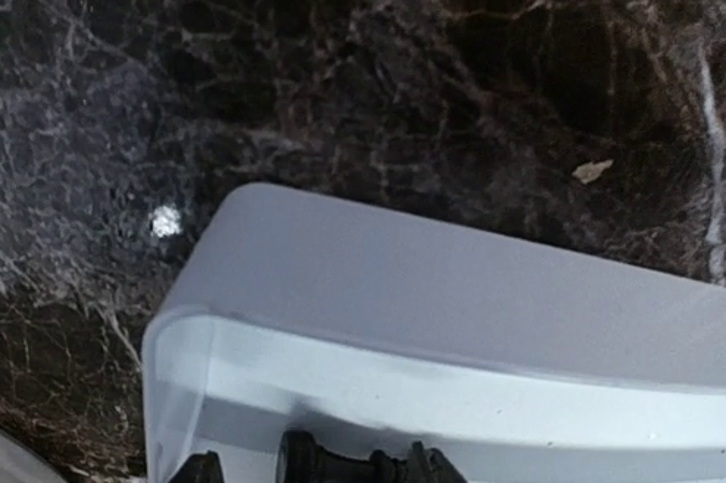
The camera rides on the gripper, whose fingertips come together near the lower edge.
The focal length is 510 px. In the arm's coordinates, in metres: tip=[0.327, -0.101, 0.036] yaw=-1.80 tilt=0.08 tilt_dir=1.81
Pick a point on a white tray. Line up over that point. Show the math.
White tray: at (425, 336)
Where the gripper would land: (321, 402)
Offset right in the picture ≈ 0.015 m
Offset up in the picture ≈ 0.048 m
Picture right, in the arm's axes = (cos(yaw), sin(yaw)) = (cos(-1.80), sin(-1.80)) = (-0.227, -0.974)
Picture up, in the arm's axes = (-sin(yaw), cos(yaw)) = (0.974, -0.227)
Move = offset right × picture right + offset up × picture up = 0.015 × (-0.227, -0.974) + 0.048 × (0.974, -0.227) = (0.043, -0.026) m
New position = tip + move = (0.327, -0.101) + (0.043, -0.026) = (0.370, -0.127) m
Length of the move = √(0.043² + (-0.026)²) = 0.050 m
Lined up already (within 0.02 m)? 0.050 ≥ 0.02, so no
